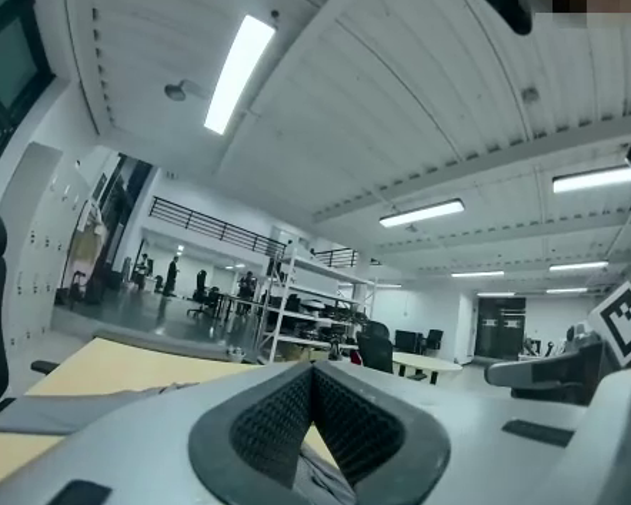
Looking at the spot at (279, 176) and the spot at (293, 144), the camera sits closer to the spot at (293, 144).
The spot at (257, 184) has a depth from the camera of 3.37 m.
Of the spot at (143, 393) and the spot at (493, 140), the more remote from the camera is the spot at (493, 140).
Of the spot at (484, 186) and the spot at (340, 90), nearest the camera position is the spot at (340, 90).
Straight-line distance, the spot at (484, 186) to the spot at (279, 176): 2.74 m.
The straight-line distance between the spot at (293, 144) and the spot at (143, 393) is 2.54 m.
From the spot at (493, 140) to the spot at (340, 90) it is 1.49 m.
